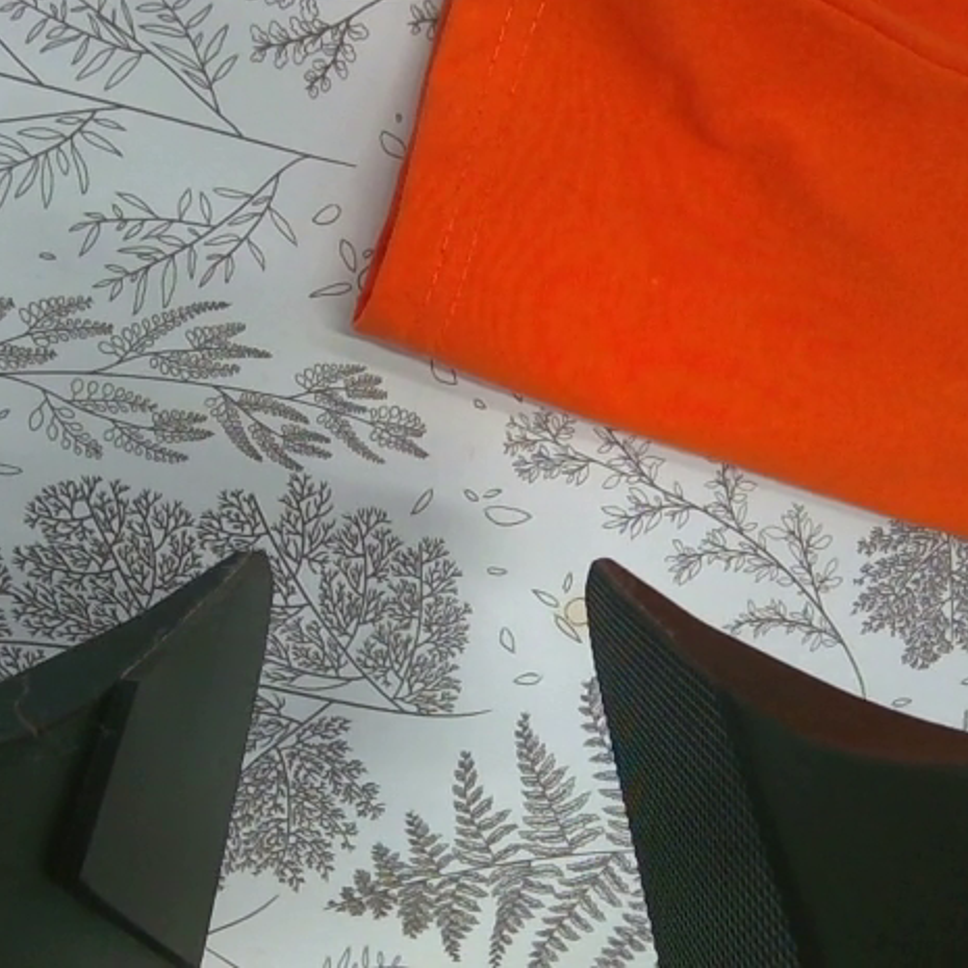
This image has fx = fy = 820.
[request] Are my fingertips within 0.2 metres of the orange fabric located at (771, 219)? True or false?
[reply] true
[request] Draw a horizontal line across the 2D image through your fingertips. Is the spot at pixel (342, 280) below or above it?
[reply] above
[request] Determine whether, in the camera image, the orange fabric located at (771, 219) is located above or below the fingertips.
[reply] above
